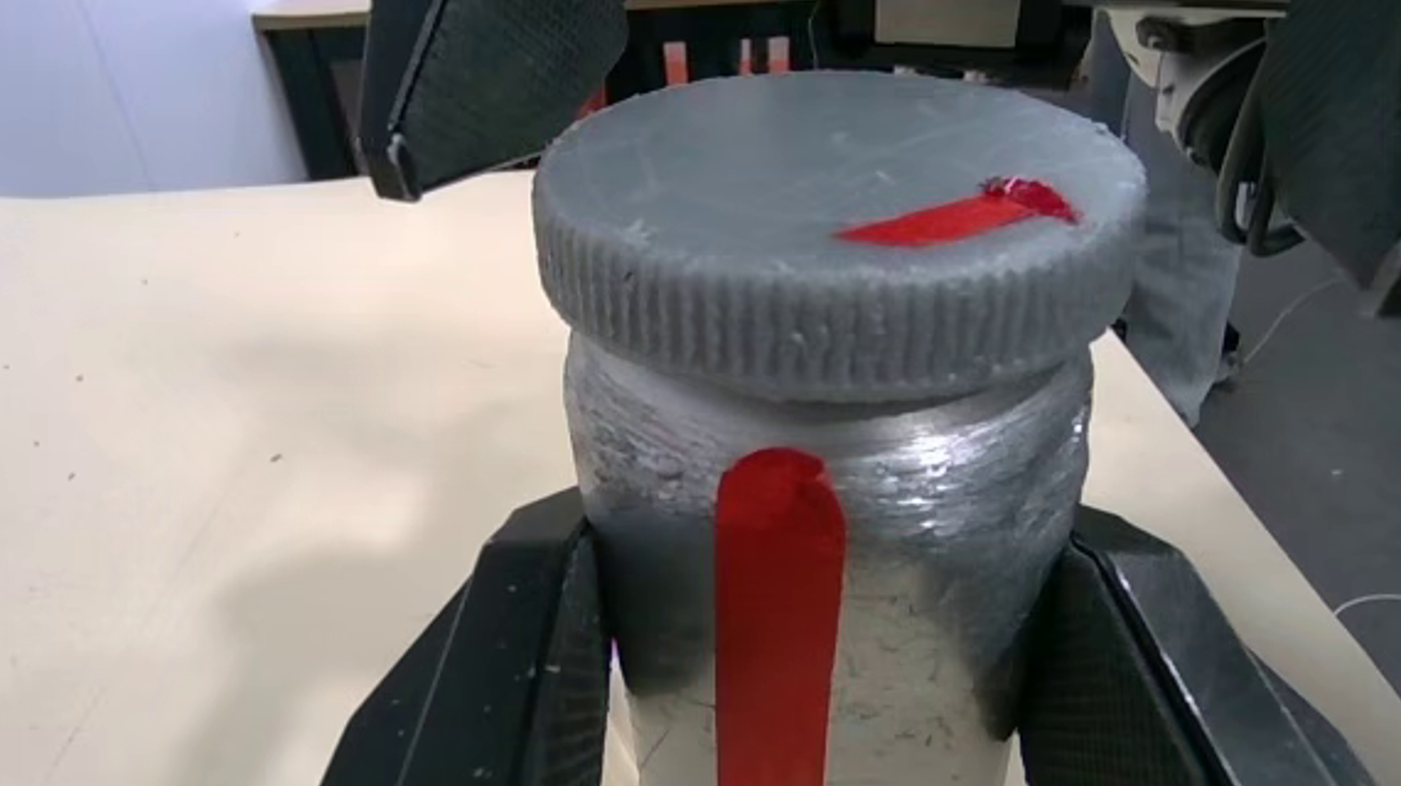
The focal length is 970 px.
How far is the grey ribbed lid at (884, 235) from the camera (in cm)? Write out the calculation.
Actual size: about 4.1 cm
Opposite edges: (537, 235), (1134, 235)
Size in the image = 1134 - 537 = 597 px
Distance from the camera = focal length * actual size / size in the image = 970 * 4.1 / 597 = 6.7 cm
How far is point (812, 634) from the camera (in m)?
0.072
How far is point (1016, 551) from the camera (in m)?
0.072
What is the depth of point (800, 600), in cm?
7.1
